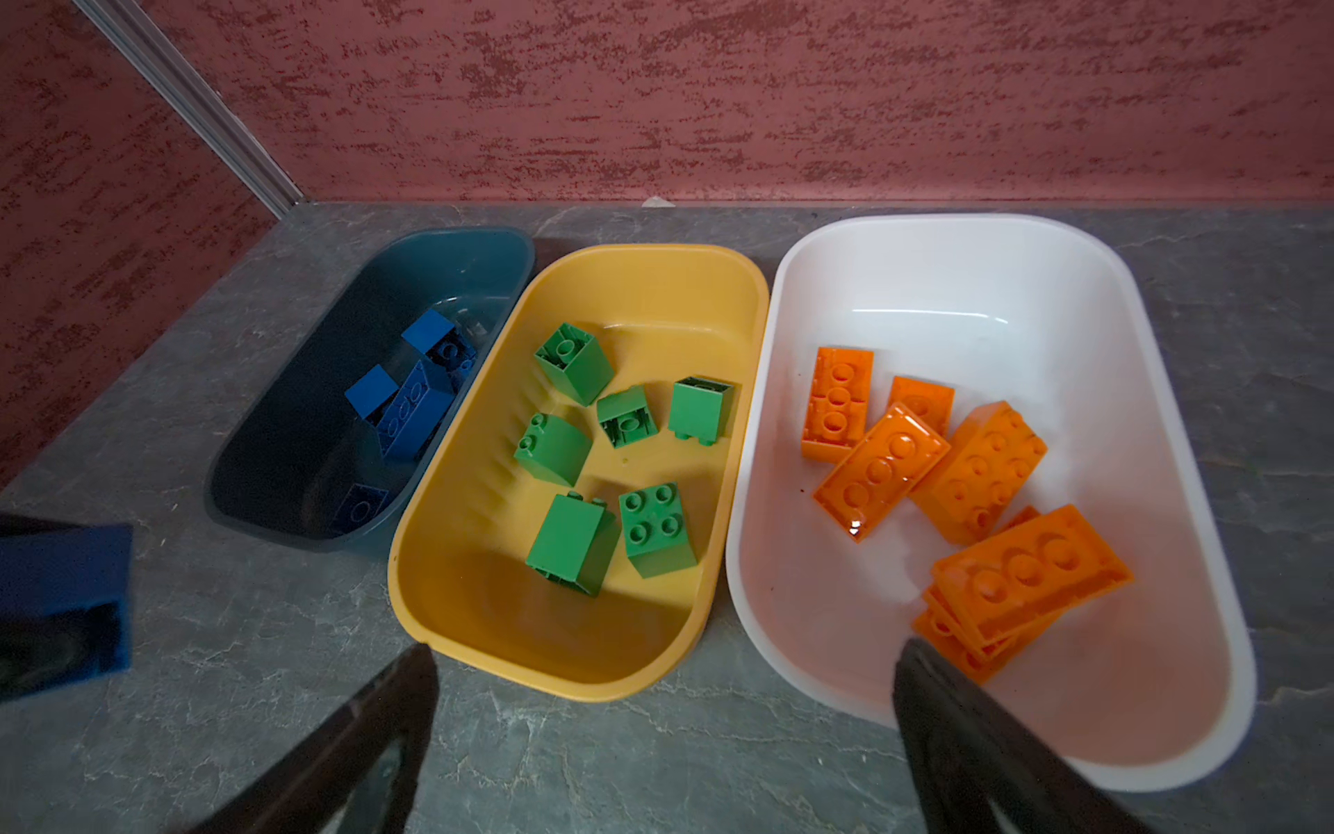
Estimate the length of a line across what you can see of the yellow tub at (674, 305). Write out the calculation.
Actual size: about 24.6 cm
Opposite edges: (524, 684), (634, 245)
Size in pixels = sqrt((634 - 524)^2 + (684 - 245)^2) = 453 px
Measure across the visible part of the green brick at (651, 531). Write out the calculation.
Actual size: about 3.1 cm
Opposite edges: (625, 539), (685, 523)
Size in pixels = sqrt((685 - 625)^2 + (539 - 523)^2) = 62 px
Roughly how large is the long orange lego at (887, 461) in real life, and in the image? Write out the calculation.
Actual size: about 6.4 cm
Opposite edges: (833, 518), (924, 423)
Size in pixels = sqrt((924 - 833)^2 + (518 - 423)^2) = 132 px
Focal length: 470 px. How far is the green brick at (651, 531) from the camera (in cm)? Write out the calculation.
Depth = focal length * actual size / size in pixels = 470 * 3.1 / 62 = 23.5 cm
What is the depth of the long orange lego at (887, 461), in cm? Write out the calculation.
Depth = focal length * actual size / size in pixels = 470 * 6.4 / 132 = 22.8 cm
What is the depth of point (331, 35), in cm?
45.5
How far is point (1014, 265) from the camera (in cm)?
26.4
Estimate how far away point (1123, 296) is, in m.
0.215
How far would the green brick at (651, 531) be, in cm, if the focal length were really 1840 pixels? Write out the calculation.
Depth = focal length * actual size / size in pixels = 1840 * 3.1 / 62 = 92.0 cm
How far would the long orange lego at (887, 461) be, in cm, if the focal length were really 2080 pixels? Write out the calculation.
Depth = focal length * actual size / size in pixels = 2080 * 6.4 / 132 = 100.8 cm
